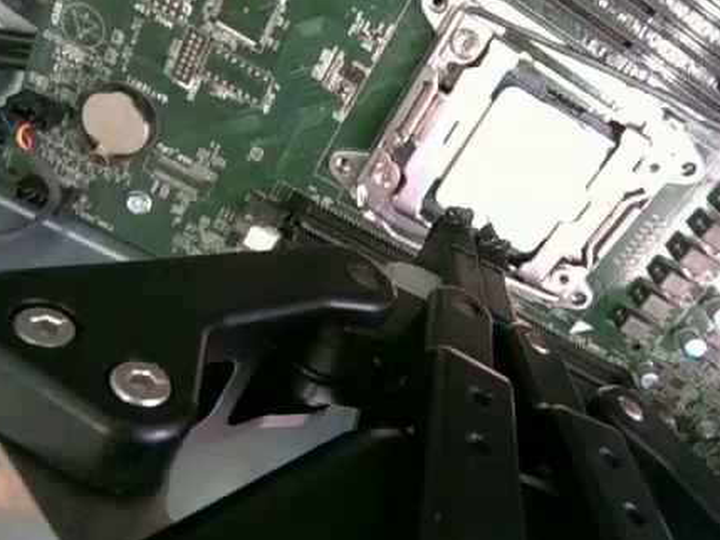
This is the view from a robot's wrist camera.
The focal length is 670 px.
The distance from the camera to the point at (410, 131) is 0.20 m.
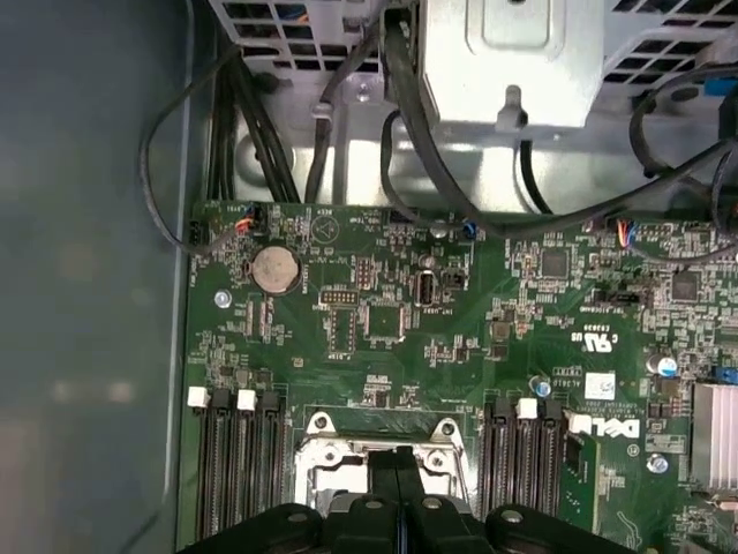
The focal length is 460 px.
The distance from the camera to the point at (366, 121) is 0.22 m.
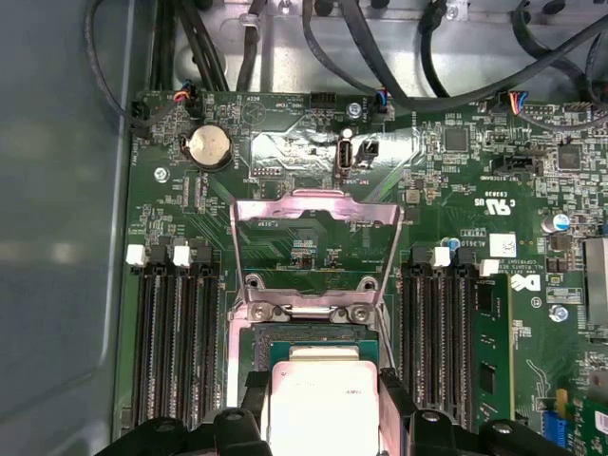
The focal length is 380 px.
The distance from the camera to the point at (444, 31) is 0.21 m.
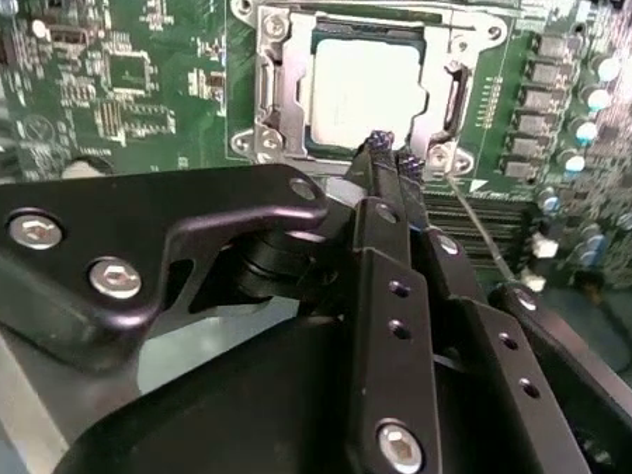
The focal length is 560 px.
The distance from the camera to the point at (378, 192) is 0.13 m.
